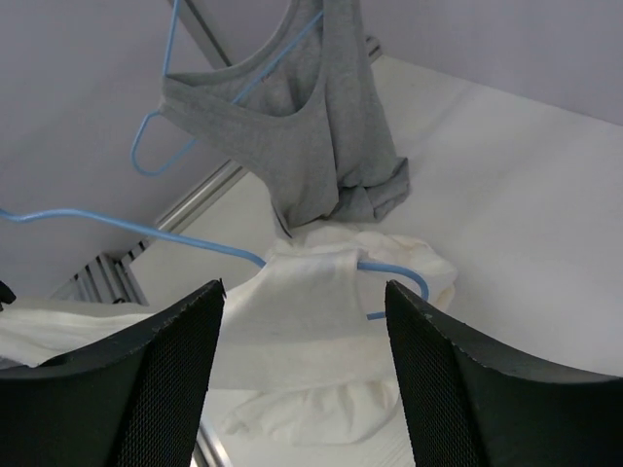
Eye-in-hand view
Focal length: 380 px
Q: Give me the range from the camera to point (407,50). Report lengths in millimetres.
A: 754 millimetres.
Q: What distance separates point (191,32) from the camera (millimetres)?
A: 603 millimetres.
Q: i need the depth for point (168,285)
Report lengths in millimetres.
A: 708 millimetres.
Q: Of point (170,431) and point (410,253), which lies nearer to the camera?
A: Point (170,431).
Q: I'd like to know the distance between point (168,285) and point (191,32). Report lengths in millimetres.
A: 436 millimetres.
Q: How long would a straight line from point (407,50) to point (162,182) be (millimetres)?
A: 579 millimetres.
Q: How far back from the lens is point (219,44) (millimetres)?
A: 638 millimetres.
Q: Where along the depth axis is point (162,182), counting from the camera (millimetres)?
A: 825 millimetres.
